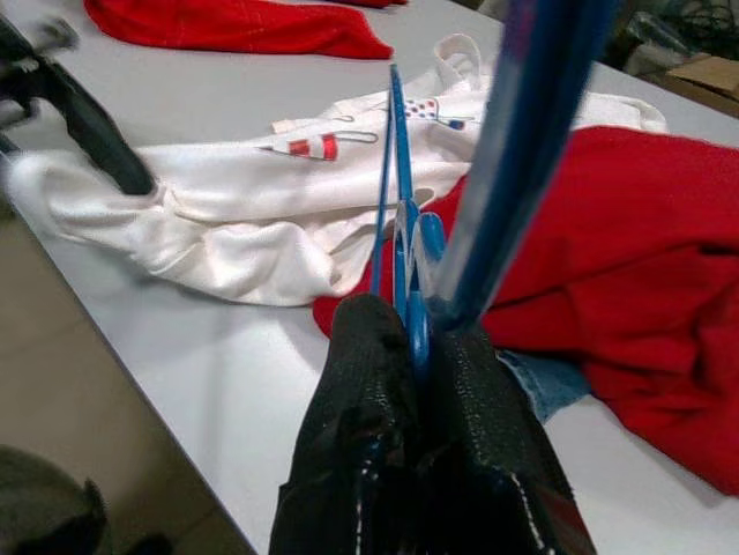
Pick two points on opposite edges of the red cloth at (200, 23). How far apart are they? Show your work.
Real size ~ 30.7 cm
Edge pixels: (92, 18), (372, 32)
Size in the image = sqrt((372 - 92)**2 + (32 - 18)**2) = 280 px
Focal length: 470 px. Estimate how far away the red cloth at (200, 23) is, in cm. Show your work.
Distance from the camera = focal length * real size / size in the image = 470 * 30.7 / 280 = 51.5 cm
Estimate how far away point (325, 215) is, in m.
0.303
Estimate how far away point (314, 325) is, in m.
0.276
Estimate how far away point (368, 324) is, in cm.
7.7
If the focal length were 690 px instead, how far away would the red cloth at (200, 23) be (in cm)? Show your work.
Distance from the camera = focal length * real size / size in the image = 690 * 30.7 / 280 = 75.7 cm
